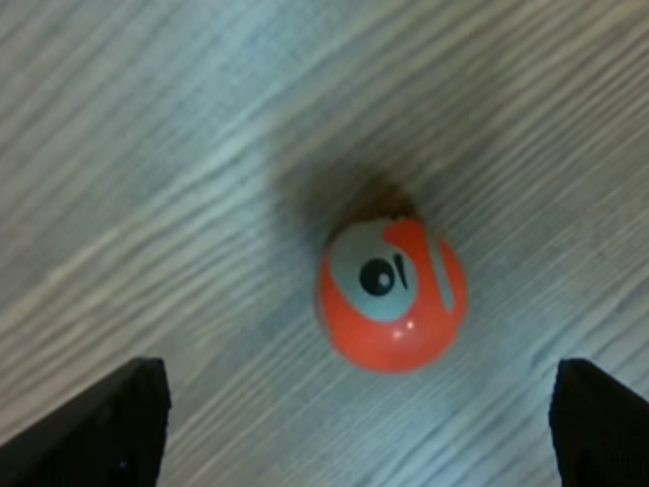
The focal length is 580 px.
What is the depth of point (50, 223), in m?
0.245
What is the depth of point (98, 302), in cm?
25.2
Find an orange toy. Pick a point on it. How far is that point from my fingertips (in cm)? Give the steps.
Where the fingertips would meet: at (348, 392), depth: about 9.5 cm
Orange toy: at (393, 297), depth: about 19.8 cm
Ahead = object depth - fingertip depth = 19.8 - 9.5 = 10.3 cm
Right of the fingertips: about 1.5 cm
Down from the fingertips: about 0.5 cm
Distance = sqrt(ahead^2 + right^2 + down^2) = sqrt(10.3^2 + 1.5^2 + 0.5^2) = 10.4 cm
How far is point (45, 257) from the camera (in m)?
0.247
